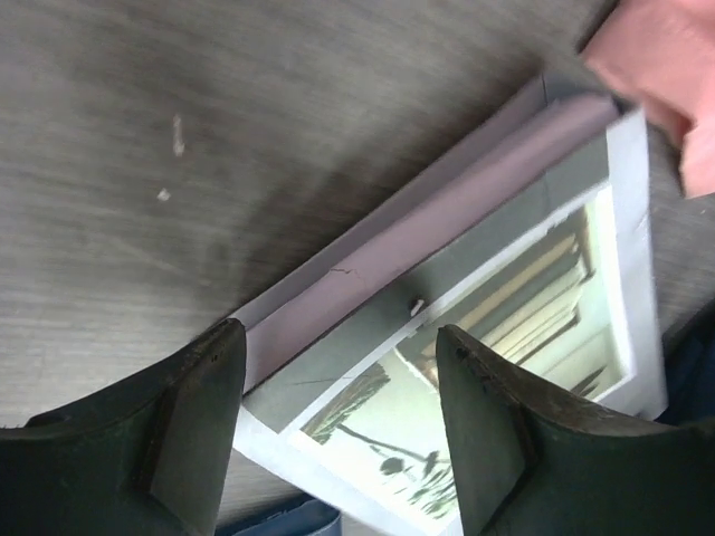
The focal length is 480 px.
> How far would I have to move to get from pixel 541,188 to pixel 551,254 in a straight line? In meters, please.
0.029 m
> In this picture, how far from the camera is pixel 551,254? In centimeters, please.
16.1 cm
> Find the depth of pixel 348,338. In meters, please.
0.144 m
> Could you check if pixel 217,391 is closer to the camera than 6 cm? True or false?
false
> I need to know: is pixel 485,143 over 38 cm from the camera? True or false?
false
